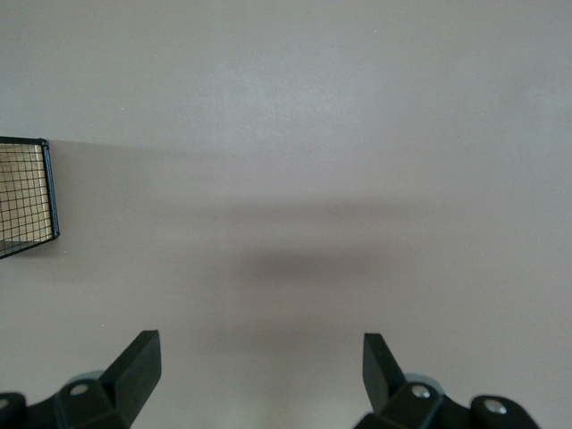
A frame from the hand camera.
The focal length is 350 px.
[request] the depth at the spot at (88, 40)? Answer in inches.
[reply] 19.8 in
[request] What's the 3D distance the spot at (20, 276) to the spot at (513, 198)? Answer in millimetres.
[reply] 805 mm
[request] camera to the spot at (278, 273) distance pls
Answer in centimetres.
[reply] 56.0 cm
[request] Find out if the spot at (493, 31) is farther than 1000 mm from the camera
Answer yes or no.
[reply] no
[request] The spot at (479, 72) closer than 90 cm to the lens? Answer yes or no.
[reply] yes
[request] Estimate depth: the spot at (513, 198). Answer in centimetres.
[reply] 53.3 cm
